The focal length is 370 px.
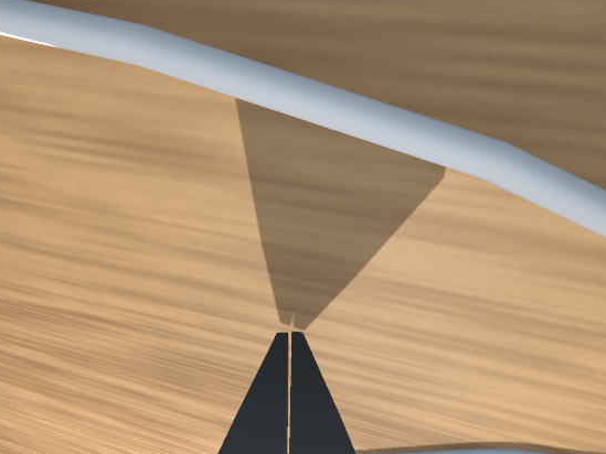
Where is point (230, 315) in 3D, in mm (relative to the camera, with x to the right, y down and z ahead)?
(-24, 29, 122)

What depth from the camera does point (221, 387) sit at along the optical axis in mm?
165

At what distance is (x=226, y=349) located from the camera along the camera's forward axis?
0.139 m

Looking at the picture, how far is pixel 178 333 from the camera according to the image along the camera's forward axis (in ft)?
0.460

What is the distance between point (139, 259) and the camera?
0.371 ft

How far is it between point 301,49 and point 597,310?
0.084 metres

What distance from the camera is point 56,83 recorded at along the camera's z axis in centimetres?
7.6

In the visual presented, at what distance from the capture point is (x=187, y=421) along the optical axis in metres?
0.210

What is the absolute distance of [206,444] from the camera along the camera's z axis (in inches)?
9.09

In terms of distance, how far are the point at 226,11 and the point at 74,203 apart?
7.4 centimetres

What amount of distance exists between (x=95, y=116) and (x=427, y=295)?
0.089 metres

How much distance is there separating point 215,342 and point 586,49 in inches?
5.14

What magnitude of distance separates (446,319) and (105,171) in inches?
3.73

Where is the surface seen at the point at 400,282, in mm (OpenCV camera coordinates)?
(24, 14, 92)

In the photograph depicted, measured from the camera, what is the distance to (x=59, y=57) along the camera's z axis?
7.2 centimetres

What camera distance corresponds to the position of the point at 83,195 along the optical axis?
9.9 centimetres

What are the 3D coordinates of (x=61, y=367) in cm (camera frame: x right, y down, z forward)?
(-13.4, 7.8, 20.3)

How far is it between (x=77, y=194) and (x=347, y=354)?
9.3 cm
